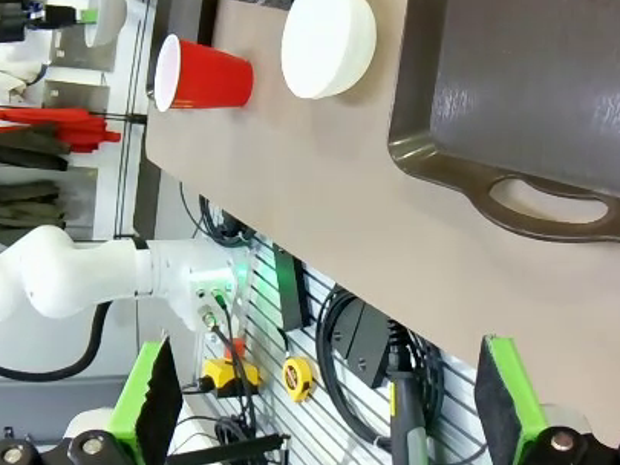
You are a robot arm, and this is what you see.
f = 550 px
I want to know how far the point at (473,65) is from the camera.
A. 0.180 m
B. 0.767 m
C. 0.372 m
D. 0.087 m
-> C
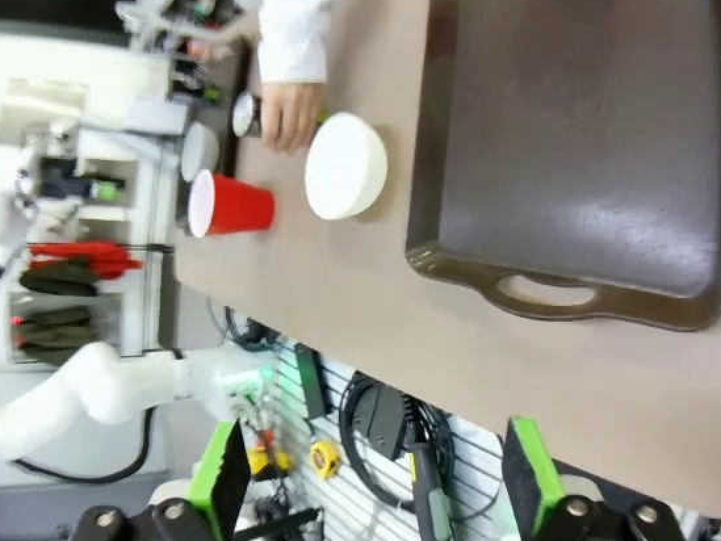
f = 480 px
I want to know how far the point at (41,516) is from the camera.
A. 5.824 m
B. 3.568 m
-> B
